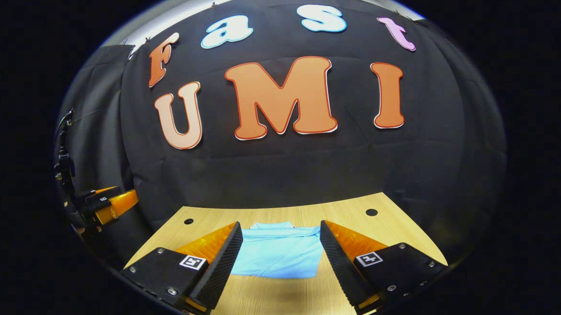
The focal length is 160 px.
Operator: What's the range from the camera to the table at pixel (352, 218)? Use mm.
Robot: ~534 mm.
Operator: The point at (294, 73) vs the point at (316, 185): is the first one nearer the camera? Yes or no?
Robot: Yes.
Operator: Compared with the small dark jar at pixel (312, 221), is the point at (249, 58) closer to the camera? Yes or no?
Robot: I can't see the small dark jar here.
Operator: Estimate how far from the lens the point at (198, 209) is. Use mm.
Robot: ~726 mm.
